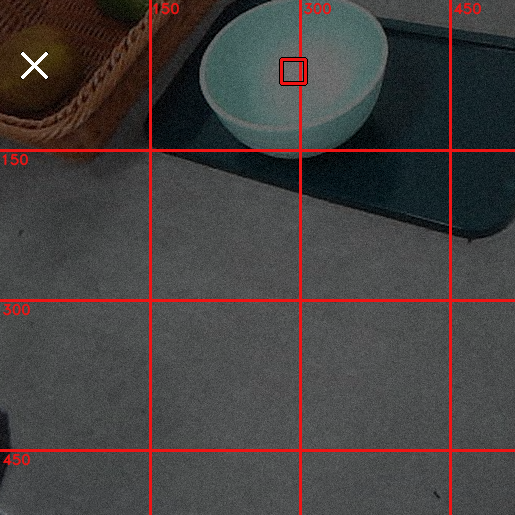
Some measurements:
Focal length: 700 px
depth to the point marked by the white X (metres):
0.501
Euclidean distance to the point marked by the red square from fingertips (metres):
0.405
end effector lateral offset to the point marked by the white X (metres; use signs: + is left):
0.164
